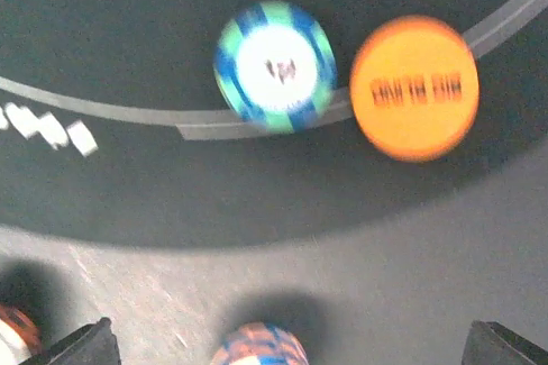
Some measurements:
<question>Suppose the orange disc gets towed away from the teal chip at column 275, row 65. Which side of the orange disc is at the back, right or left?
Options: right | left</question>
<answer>left</answer>
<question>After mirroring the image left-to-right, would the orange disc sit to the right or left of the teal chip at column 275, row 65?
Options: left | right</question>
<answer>left</answer>
